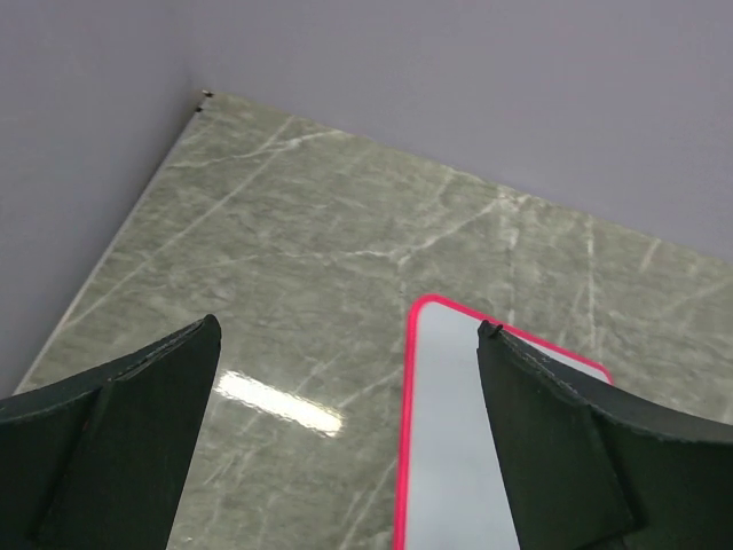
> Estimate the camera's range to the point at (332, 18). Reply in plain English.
Seen from the camera, the point at (332, 18) lies at a depth of 46.4 cm.
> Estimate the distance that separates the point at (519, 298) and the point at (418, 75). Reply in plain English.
The Euclidean distance from the point at (519, 298) to the point at (418, 75) measures 27.9 cm.
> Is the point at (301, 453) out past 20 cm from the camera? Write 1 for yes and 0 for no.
1
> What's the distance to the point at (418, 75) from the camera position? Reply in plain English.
Seen from the camera, the point at (418, 75) lies at a depth of 48.8 cm.
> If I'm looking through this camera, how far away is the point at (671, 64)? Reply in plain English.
The estimated depth of the point at (671, 64) from the camera is 38.6 cm.
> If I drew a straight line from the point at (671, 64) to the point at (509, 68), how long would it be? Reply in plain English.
Going straight from the point at (671, 64) to the point at (509, 68) covers 13.8 cm.
